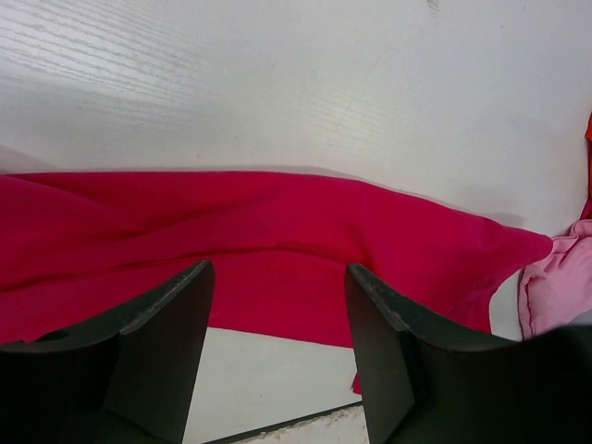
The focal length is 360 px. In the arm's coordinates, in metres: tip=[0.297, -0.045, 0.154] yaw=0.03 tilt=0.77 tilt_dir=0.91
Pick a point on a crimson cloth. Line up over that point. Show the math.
Crimson cloth: at (277, 231)
Going straight down, the gripper lands at: (188, 202)
Gap right in the picture ≈ 0.071 m
Gap up in the picture ≈ -0.034 m
Picture right, in the arm's axes = (cos(yaw), sin(yaw)) = (cos(0.03), sin(0.03)) = (1.000, 0.030)
Picture up, in the arm's axes = (-sin(yaw), cos(yaw)) = (-0.030, 1.000)
Move = gap right × picture right + gap up × picture up = 0.071 × (1.000, 0.030) + (-0.034) × (-0.030, 1.000) = (0.072, -0.032) m
Target = tip + move = (0.297, -0.045) + (0.072, -0.032) = (0.369, -0.077) m
Distance to move = √(0.072² + (-0.032)²) = 0.079 m
Lined up to begin with (within 0.02 m)? 0.079 ≥ 0.02, so no
